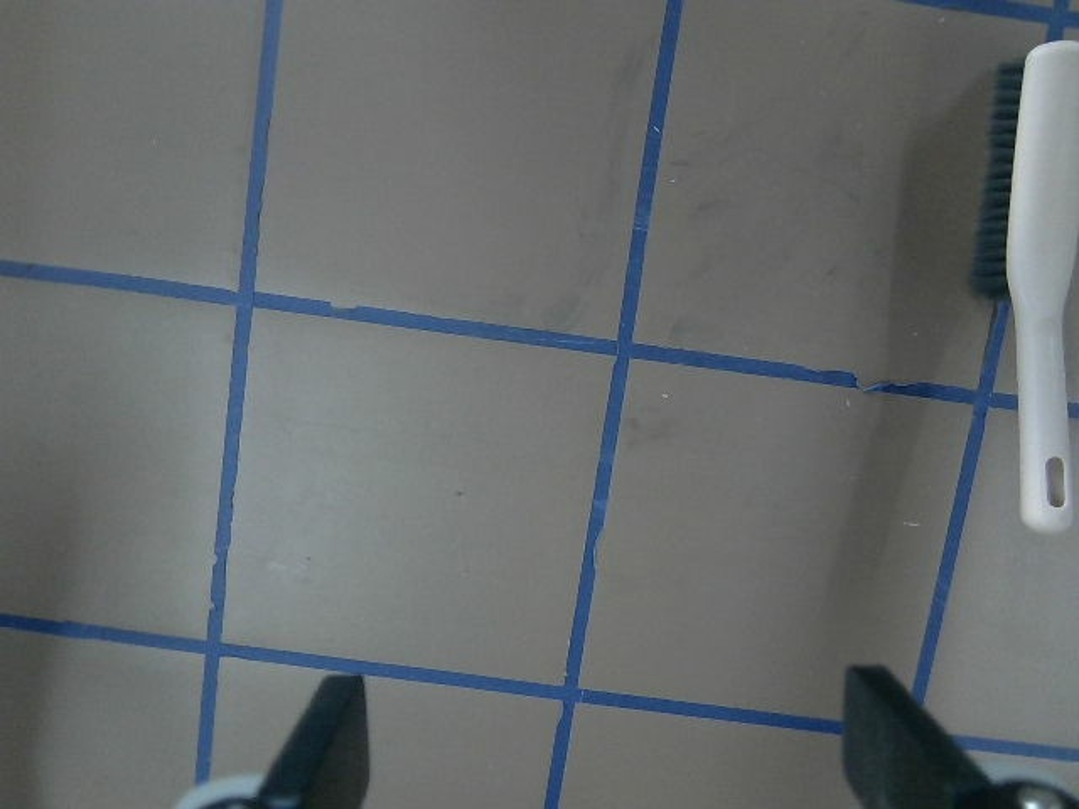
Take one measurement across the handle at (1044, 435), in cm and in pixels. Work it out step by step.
True size ≈ 12.1 cm
Edge pixels: (1042, 317), (1047, 531)
Apparent size = √((1047 − 1042)² + (531 − 317)²) = 214 px
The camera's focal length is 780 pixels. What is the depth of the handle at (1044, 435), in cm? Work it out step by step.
Distance from the camera = focal length × true size / apparent size = 780 × 12.1 / 214 = 44.1 cm
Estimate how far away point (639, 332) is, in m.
0.504
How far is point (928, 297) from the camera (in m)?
0.501
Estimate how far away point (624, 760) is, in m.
0.541
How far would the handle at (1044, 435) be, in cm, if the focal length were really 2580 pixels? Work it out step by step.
Distance from the camera = focal length × true size / apparent size = 2580 × 12.1 / 214 = 145.9 cm
